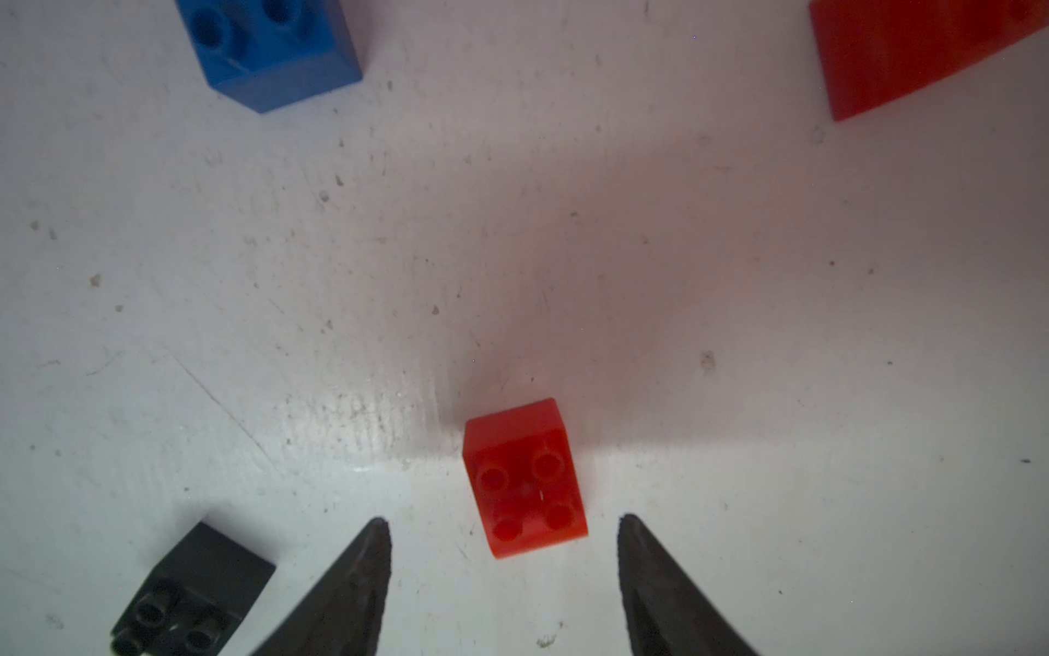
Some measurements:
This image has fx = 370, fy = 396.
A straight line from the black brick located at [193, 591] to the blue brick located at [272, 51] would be 5.9in long.
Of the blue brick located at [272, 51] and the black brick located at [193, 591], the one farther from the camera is the black brick.
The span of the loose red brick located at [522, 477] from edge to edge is 1.2in.
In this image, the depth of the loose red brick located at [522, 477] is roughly 4.3in.
